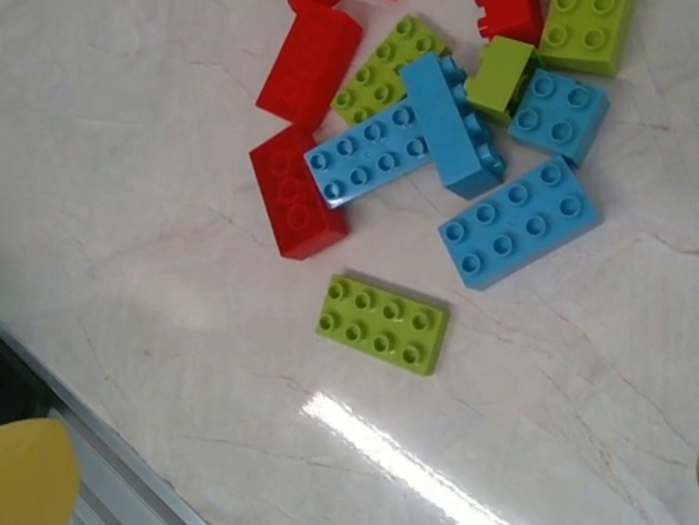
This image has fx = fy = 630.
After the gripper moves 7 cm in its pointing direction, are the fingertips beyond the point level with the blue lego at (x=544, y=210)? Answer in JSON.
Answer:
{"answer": false}
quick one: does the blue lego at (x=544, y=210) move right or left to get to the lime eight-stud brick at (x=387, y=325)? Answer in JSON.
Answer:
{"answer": "left"}
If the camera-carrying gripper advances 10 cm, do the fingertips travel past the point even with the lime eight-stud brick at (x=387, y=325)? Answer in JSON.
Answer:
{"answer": false}
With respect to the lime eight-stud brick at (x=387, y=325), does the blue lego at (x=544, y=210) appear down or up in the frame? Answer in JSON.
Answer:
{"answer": "up"}
